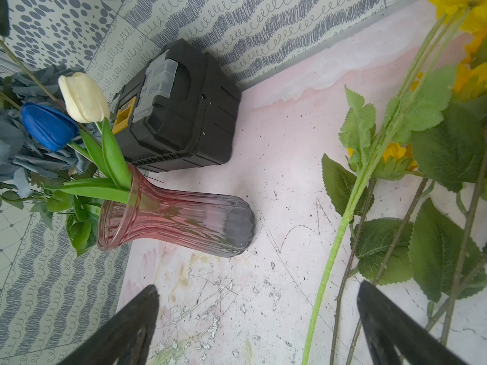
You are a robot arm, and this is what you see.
<question>If the robot's leftward approach in the camera view was meant to end in line with the blue tulip @ x=52, y=127, which error did it make, overshot or stopped short?</question>
<answer>stopped short</answer>
<question>Pulling the blue tulip @ x=52, y=127 to centre it in the picture: is the leading edge its right or left side?</question>
<answer>right</answer>
